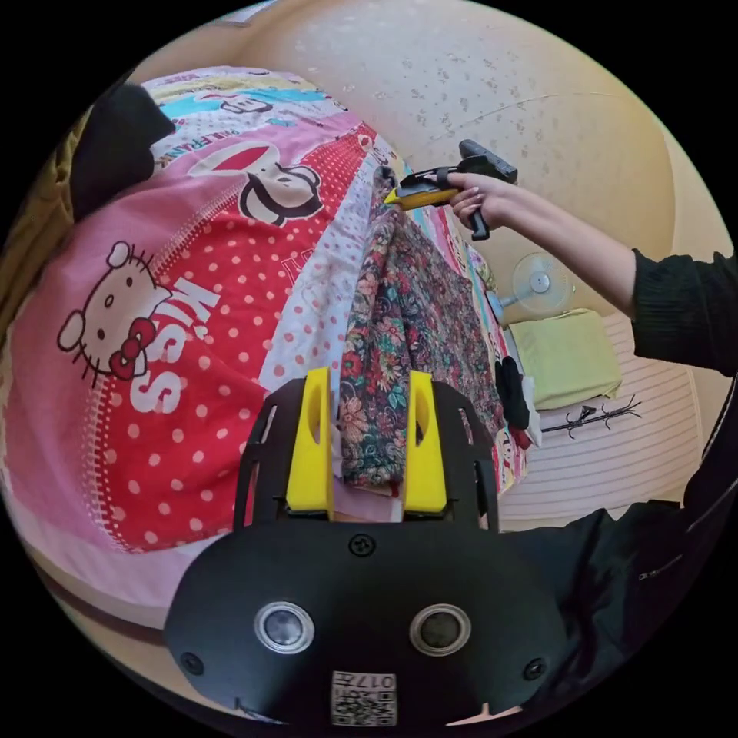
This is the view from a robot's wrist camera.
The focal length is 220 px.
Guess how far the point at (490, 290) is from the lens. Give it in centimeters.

133 centimeters

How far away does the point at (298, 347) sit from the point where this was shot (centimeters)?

18 centimeters

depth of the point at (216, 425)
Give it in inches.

5 inches

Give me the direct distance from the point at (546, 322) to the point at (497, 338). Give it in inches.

48 inches

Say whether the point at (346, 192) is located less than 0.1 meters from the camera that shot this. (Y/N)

N

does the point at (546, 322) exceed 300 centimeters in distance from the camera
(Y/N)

N

